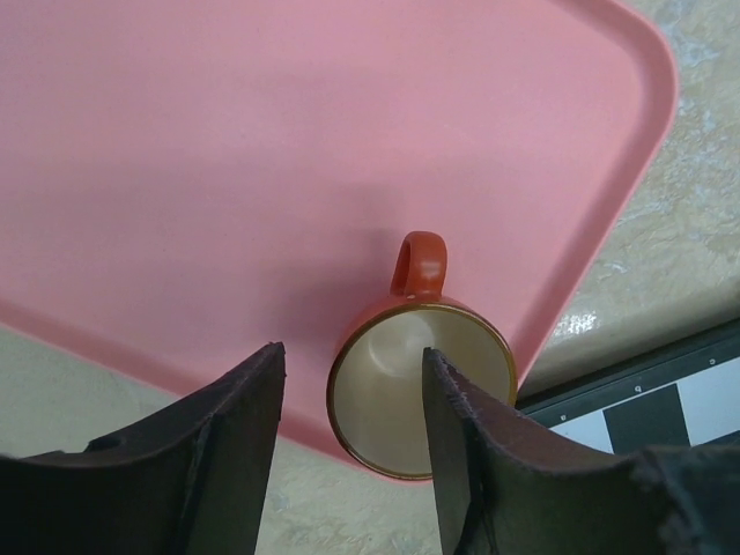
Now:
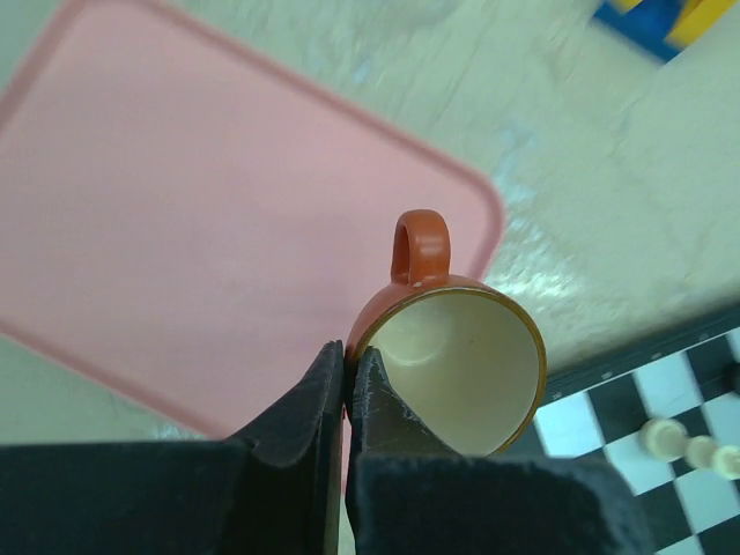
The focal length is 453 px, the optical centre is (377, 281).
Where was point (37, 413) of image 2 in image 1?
[17, 385]
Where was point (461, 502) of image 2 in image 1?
on the gripper
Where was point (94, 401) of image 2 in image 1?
[89, 369]
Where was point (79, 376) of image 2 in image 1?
[62, 338]
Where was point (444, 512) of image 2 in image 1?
on the gripper
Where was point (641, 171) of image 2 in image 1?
out of view
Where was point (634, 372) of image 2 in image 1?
out of view
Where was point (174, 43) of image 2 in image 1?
out of view
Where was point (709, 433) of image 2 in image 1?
out of view
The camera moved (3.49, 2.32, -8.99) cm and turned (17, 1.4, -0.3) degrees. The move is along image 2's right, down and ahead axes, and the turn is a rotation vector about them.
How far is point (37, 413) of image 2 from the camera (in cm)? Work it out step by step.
Same point in image 1: (17, 385)
Lens distortion: small
With the camera's turn undone = (17, 385) rotated by (-17, -1.4, 0.3) degrees = (-50, 544)
Shift in y = 544 - 413 = 131 px
Pixels from centre = 544 - 281 = 263 px
Depth = (focal length * move down - pixels from centre * move ahead) / shift = (453 * 2.32 - 263 * (-8.99)) / 131 = (1050.96 - (-2364.37)) / 131 = 3415.33 / 131 = 26.1 cm
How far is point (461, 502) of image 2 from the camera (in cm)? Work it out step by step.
Same point in image 1: it moves with the camera, so can't triangulate
Estimated depth: about 3.1 cm
